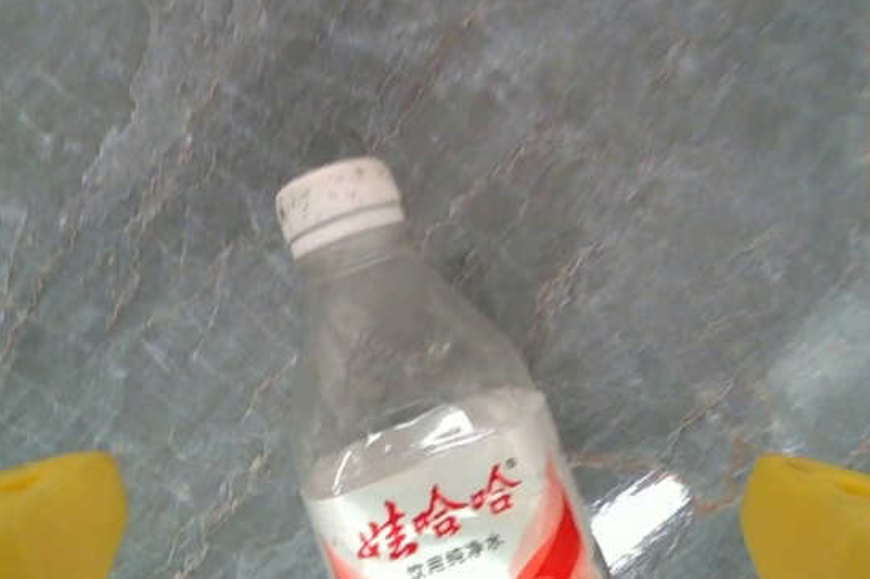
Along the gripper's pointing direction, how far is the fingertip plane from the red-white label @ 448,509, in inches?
About 1.0 in, forward only.
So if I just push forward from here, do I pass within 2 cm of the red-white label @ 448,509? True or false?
false
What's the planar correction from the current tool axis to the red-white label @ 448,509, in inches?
The gripper should go 0.1 in to the right and 1.4 in down.
